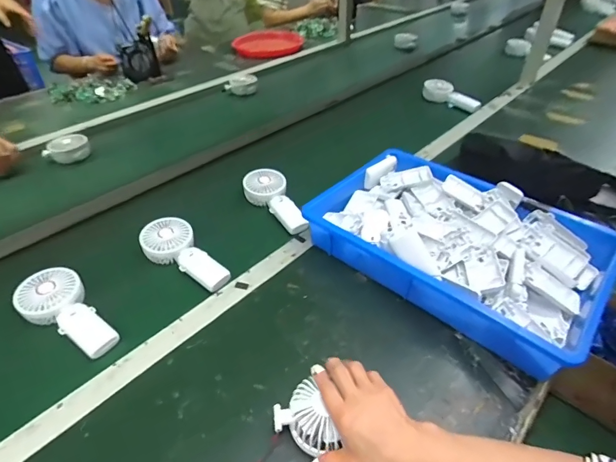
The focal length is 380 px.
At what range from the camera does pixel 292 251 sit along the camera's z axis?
692 mm

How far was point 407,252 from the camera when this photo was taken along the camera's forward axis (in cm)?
58.2

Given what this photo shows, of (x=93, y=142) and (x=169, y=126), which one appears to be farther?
(x=169, y=126)

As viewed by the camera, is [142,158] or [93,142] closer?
[93,142]

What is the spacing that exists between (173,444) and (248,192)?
48.3cm

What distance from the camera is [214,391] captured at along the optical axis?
492mm

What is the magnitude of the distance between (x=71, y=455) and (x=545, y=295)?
2.113 feet

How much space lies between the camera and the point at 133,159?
1.152m

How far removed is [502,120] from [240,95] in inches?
32.70

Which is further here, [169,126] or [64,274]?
[169,126]

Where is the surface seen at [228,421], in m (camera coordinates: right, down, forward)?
(-0.096, 0.231, 0.464)

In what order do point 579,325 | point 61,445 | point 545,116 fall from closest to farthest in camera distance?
point 61,445 → point 579,325 → point 545,116

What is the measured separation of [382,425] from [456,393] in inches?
6.22

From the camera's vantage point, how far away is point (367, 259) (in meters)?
0.594

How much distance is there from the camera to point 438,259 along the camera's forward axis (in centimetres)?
57.2

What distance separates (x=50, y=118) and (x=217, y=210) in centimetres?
69.8

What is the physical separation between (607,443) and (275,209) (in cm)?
124.2

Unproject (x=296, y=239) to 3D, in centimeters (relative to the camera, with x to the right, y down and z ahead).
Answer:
(-2.2, 1.6, 70.6)

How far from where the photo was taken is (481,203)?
66.9cm

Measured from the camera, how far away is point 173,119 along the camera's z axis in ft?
4.024

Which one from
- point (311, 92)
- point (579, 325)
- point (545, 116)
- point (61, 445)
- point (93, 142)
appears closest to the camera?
point (61, 445)

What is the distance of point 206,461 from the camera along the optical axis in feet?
1.423

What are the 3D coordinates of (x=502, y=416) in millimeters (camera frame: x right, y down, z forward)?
(238, 226, 468)
